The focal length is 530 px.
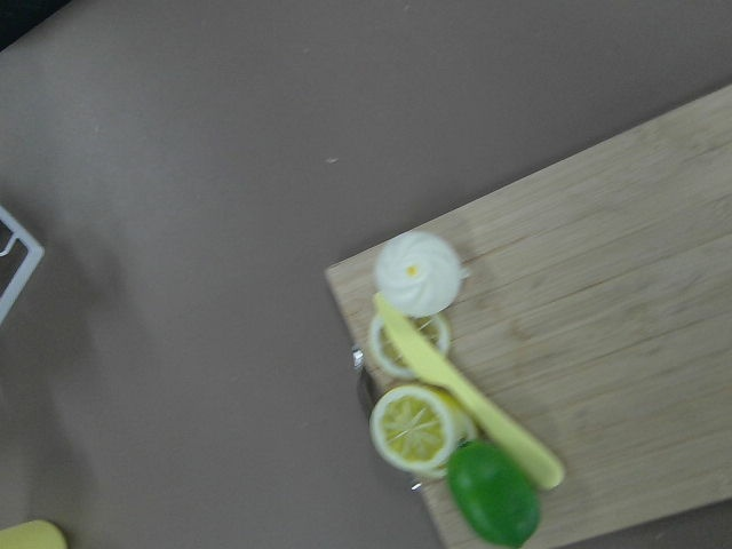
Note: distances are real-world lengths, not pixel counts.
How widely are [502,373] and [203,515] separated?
28.6 cm

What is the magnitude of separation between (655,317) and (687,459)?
0.092 meters

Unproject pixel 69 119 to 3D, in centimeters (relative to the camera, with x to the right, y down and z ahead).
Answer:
(-28.8, -15.3, 51.4)

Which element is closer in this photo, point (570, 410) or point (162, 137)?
point (570, 410)

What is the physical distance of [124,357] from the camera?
488 millimetres

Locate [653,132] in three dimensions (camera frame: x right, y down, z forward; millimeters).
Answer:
(186, -94, 345)

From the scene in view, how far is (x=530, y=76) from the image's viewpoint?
0.380 metres

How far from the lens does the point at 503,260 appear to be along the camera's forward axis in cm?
37.3

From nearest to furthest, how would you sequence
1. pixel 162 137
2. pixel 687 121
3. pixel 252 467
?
pixel 687 121, pixel 252 467, pixel 162 137

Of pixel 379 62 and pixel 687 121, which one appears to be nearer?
pixel 687 121

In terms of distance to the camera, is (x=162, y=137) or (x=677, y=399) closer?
(x=677, y=399)

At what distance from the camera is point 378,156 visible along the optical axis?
41.5cm

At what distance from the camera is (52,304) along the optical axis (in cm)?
51.7

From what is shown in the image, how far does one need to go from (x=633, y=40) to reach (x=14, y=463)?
65.7 cm

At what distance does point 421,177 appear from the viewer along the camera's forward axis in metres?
0.404

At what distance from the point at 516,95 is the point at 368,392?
24.6 cm

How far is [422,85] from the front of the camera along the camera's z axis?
404mm

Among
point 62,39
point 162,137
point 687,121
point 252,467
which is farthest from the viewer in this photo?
point 62,39

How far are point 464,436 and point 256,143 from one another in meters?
0.286

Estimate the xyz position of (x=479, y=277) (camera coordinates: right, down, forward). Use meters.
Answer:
(0.080, 0.000, 0.378)

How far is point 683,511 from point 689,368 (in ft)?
0.306

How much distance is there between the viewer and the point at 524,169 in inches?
14.96

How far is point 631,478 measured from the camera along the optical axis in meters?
0.348
